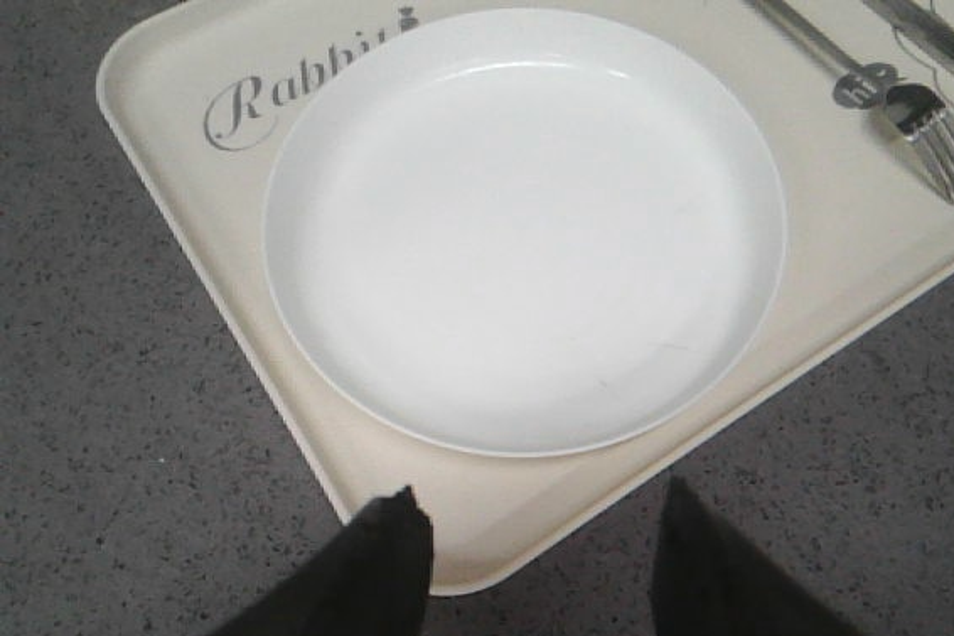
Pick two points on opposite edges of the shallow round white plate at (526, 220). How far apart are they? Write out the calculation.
True size ~ 18.5 cm
Edges: (265, 232), (784, 232)
Size in the image = 784 - 265 = 519 px
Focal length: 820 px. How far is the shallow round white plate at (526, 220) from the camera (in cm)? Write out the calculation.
Depth = focal length * true size / size in the image = 820 * 18.5 / 519 = 29.2 cm
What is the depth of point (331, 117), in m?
0.315
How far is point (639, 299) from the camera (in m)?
0.300
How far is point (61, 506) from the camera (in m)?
0.272
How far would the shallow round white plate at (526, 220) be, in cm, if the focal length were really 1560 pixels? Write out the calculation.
Depth = focal length * true size / size in the image = 1560 * 18.5 / 519 = 55.6 cm
